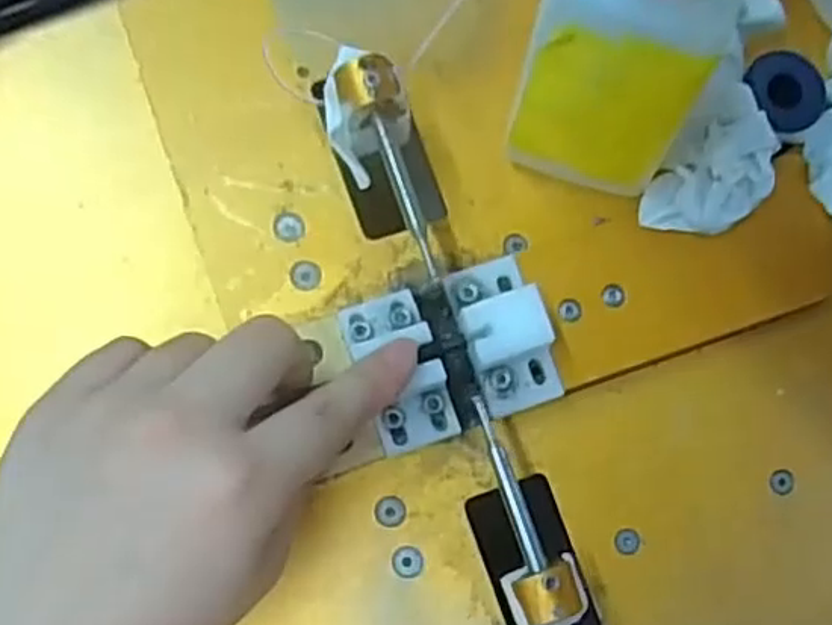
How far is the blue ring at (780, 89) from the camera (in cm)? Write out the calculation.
Edge pixels: (765, 53), (811, 127)
Physical span ~ 3.0 cm
Apparent span = sqrt((811 - 765)**2 + (127 - 53)**2) = 87 px
Focal length ~ 910 px
Distance from the camera = focal length * physical span / apparent span = 910 * 3.0 / 87 = 31.4 cm
